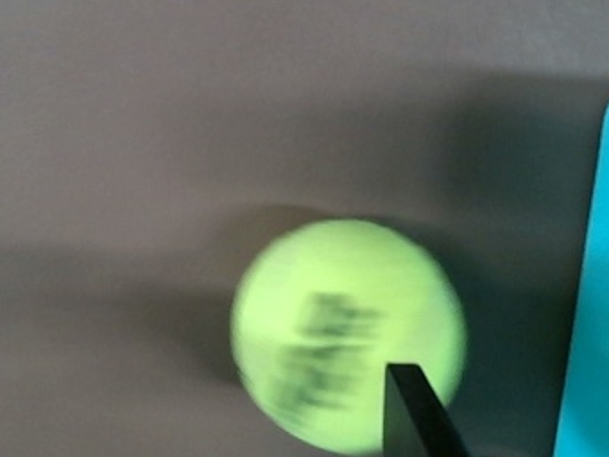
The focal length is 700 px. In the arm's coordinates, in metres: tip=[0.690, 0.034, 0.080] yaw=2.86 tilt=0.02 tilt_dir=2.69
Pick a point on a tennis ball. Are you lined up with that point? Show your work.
Tennis ball: at (344, 298)
Spot straight below the gripper: (195, 266)
Gap right in the image ≈ 0.045 m
Gap up in the image ≈ 0.004 m
Image right, in the arm's axes = (cos(yaw), sin(yaw)) = (cos(2.86), sin(2.86)) = (-0.961, 0.278)
Image up, in the arm's axes = (-sin(yaw), cos(yaw)) = (-0.278, -0.961)
Move = gap right × image right + gap up × image up = 0.045 × (-0.961, 0.278) + 0.004 × (-0.278, -0.961) = (-0.044, 0.009) m
New position = tip + move = (0.690, 0.034) + (-0.044, 0.009) = (0.646, 0.043) m
Length of the move = √((-0.044)² + 0.009²) = 0.045 m
Lined up (within 0.02 m)? 0.045 ≥ 0.02, so no
